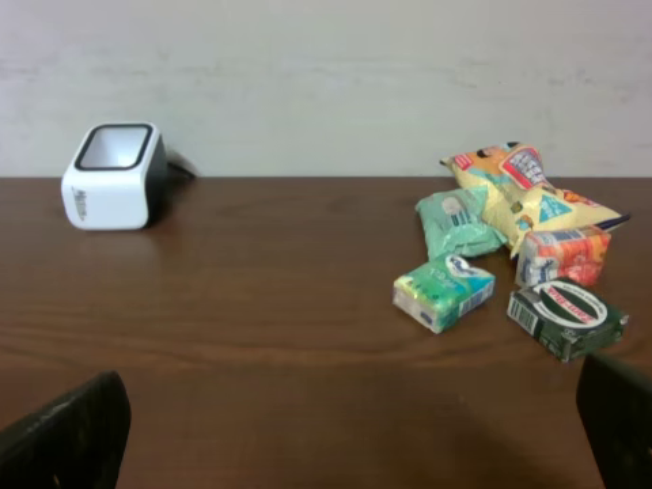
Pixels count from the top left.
**Let me check the distance from the dark green box at (567, 319) to the small green-white box at (444, 294). Use inches.**
3.6 in

**The spot at pixel (223, 385) closer than the spot at pixel (516, 285)?**
yes

**Farther one, the spot at pixel (439, 451) or the small green-white box at (444, 294)?**
the small green-white box at (444, 294)

**Which one's nearer, the green packet at (455, 216) or the spot at pixel (220, 423)?**
the spot at pixel (220, 423)

**Find the distance between the yellow bag at (523, 184) and the camera. Use inches.**
18.1 in

**Depth of the orange packet at (561, 256) from the viewer, in inches?**
14.3 in

